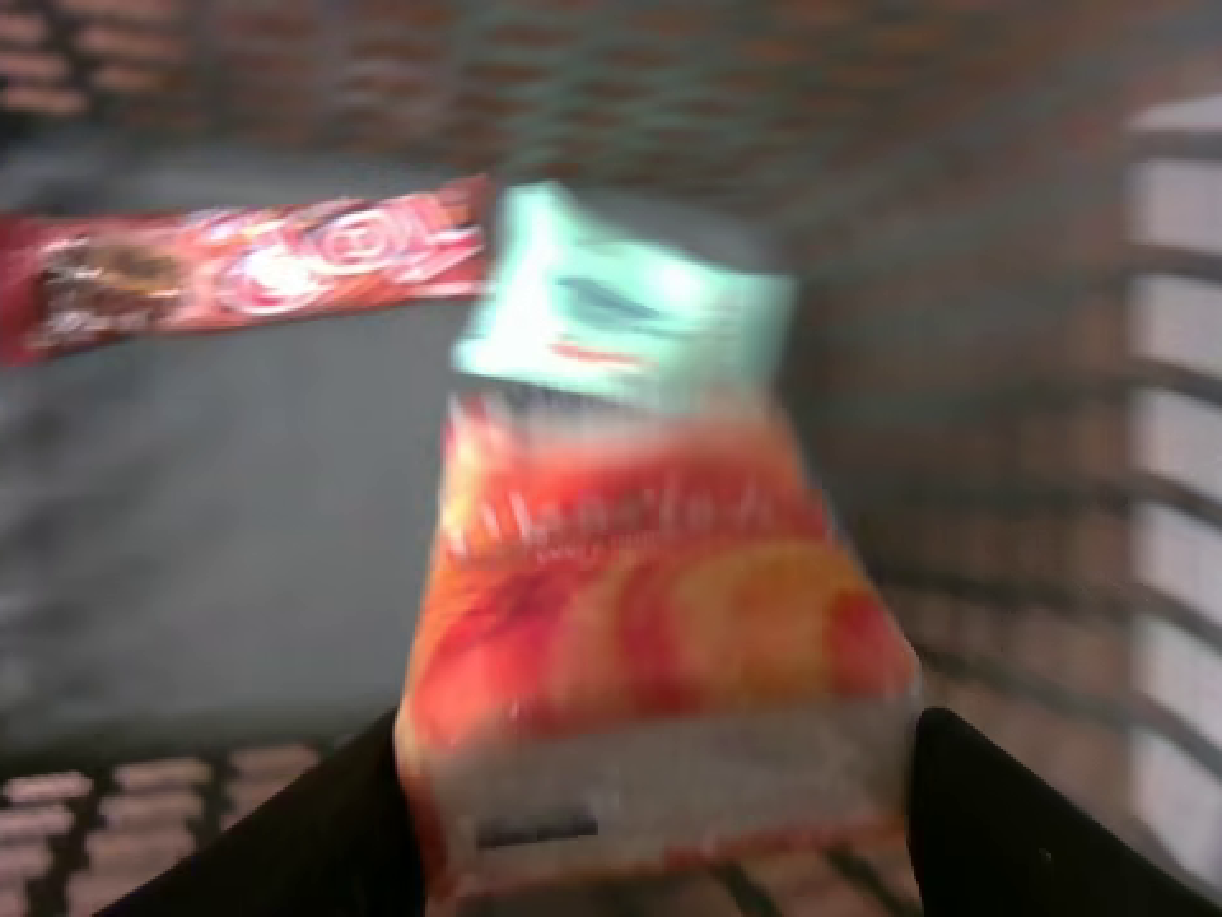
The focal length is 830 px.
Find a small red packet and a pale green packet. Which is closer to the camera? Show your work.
Small red packet: pixel (95, 278), depth ≈ 29.2 cm
Pale green packet: pixel (617, 319), depth ≈ 35.9 cm
Depths: 29.2 < 35.9
Answer: small red packet
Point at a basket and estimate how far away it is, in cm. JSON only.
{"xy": [1034, 169], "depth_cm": 27.5}
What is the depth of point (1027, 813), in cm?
6.9
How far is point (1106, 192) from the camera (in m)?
0.260
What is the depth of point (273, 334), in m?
0.318
